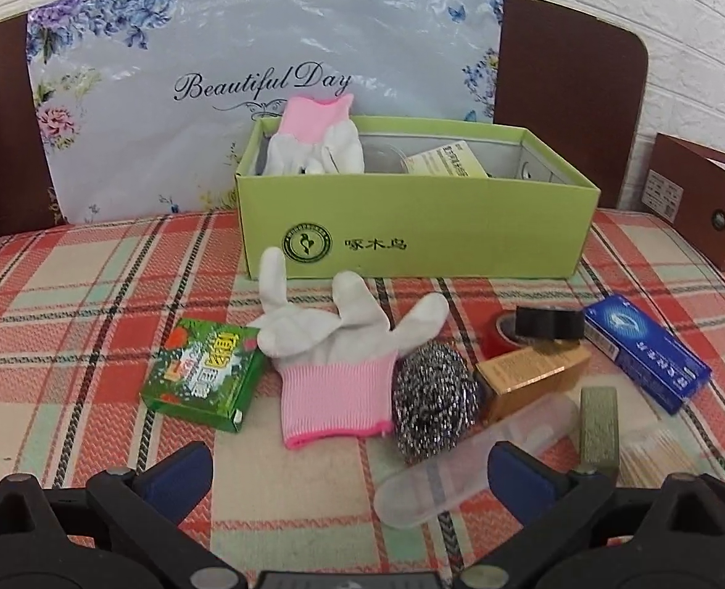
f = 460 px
Let me know the depth of point (453, 535). Roughly is fine. Reply in plain English.
Answer:
The camera is 0.19m from point (453, 535).
Camera-to-point (321, 302) range? Roughly is fine. Reply in plain English.
Answer:
It's roughly 0.33m from the lens.
Calculate the distance from point (113, 395) to point (295, 380). Roughly is fine. Reply in plain English.
Answer:
They're about 0.12m apart.
Determine the distance from point (12, 49) to point (321, 302). Roughly is fine. Reply in plain English.
Answer:
That's roughly 0.43m.
